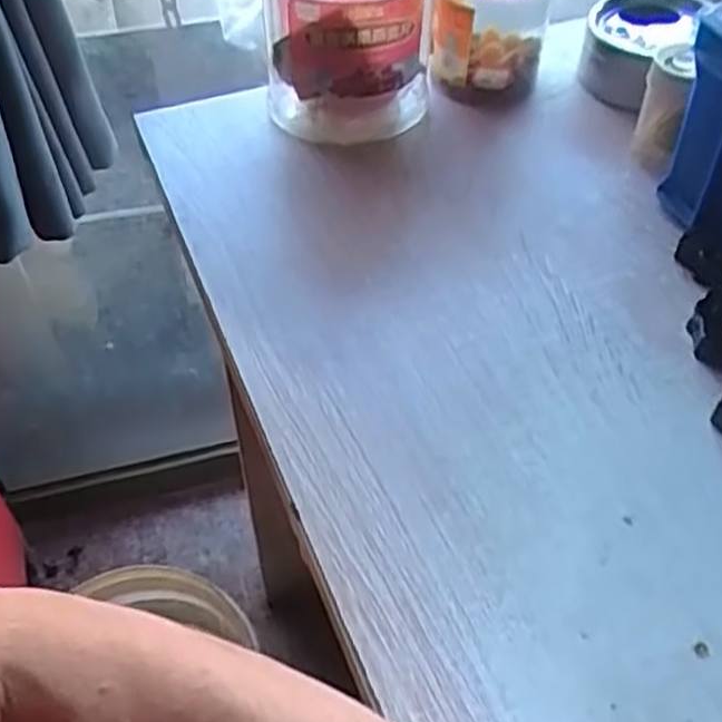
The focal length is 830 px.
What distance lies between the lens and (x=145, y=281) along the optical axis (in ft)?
3.274

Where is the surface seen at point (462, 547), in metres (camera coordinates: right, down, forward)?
(0.048, 0.088, 0.392)

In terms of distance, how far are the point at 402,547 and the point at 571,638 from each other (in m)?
0.084

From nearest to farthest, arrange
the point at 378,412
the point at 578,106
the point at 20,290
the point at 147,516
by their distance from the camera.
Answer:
the point at 378,412, the point at 578,106, the point at 20,290, the point at 147,516

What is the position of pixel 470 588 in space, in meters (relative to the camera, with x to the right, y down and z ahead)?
(0.050, 0.104, 0.380)

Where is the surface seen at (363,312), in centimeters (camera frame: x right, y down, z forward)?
(0.2, -2.9, 49.2)

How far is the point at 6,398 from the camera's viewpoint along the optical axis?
1142 millimetres

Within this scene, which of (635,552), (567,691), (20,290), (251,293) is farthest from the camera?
(20,290)

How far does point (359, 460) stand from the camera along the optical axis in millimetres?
433

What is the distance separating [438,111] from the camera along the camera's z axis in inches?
25.14

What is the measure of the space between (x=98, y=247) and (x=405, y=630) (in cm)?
77.7

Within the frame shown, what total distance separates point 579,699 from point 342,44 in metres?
0.411

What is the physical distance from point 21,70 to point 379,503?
383mm

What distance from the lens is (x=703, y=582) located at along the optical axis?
384 mm

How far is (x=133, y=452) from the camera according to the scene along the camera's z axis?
1222 millimetres

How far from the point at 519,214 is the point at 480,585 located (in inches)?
10.86

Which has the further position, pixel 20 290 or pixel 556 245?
pixel 20 290

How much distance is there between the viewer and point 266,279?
1.709ft

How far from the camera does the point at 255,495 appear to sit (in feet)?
3.629

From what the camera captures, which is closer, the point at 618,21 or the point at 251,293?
the point at 251,293

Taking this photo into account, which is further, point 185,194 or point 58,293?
point 58,293

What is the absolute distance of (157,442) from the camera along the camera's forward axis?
1.220 meters

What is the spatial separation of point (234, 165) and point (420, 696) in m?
0.373
